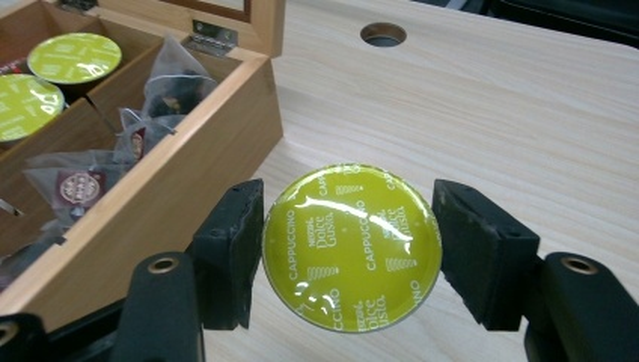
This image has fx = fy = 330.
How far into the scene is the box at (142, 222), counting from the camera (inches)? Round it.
approximately 6 inches
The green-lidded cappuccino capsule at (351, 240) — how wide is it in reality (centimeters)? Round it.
approximately 4 centimeters
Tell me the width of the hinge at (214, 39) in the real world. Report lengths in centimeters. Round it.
approximately 2 centimeters
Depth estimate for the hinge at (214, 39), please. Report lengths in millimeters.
approximately 225 millimeters
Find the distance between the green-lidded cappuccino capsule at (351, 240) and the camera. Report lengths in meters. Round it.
approximately 0.08 meters
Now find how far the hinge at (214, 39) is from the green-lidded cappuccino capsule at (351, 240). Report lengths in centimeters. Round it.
approximately 20 centimeters
